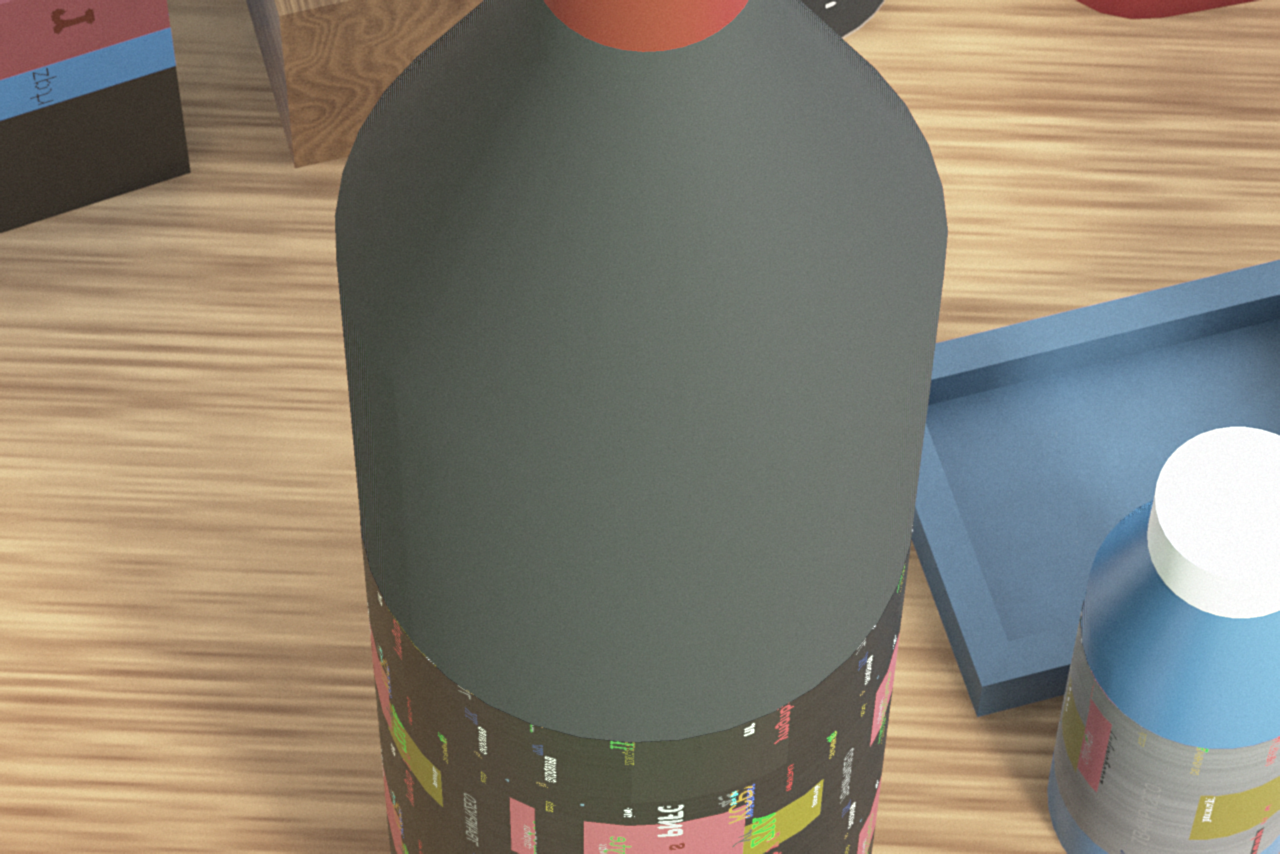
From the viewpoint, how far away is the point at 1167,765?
2.554 ft

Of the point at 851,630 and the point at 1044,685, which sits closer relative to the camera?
the point at 851,630

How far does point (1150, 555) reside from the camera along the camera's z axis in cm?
75.2

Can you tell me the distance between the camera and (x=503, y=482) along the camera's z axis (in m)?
0.613

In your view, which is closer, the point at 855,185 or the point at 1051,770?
the point at 855,185

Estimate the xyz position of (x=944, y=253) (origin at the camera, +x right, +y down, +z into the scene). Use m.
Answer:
(0.043, -0.025, 0.625)

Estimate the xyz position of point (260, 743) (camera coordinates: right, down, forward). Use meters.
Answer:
(-0.073, 0.061, 0.844)

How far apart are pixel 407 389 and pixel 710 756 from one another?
9.8 centimetres

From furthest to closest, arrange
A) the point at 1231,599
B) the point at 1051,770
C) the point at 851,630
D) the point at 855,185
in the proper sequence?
the point at 1051,770
the point at 1231,599
the point at 851,630
the point at 855,185

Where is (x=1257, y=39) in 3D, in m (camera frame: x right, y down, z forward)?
(0.131, -0.082, 0.932)

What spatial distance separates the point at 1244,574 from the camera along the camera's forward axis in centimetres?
73.5

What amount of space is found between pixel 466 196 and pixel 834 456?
66 mm

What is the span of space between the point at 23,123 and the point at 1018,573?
8.56 inches

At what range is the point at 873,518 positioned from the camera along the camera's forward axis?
64.7 cm

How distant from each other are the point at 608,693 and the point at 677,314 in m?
0.088

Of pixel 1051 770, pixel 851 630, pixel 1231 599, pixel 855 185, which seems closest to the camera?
pixel 855 185

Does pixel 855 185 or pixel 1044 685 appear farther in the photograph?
pixel 1044 685

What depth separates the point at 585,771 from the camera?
0.682 m

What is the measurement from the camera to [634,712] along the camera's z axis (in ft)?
2.176

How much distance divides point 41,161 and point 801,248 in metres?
0.327

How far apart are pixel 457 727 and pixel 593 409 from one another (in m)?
0.106

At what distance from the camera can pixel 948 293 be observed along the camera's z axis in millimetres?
898

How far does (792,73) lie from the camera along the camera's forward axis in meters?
0.588
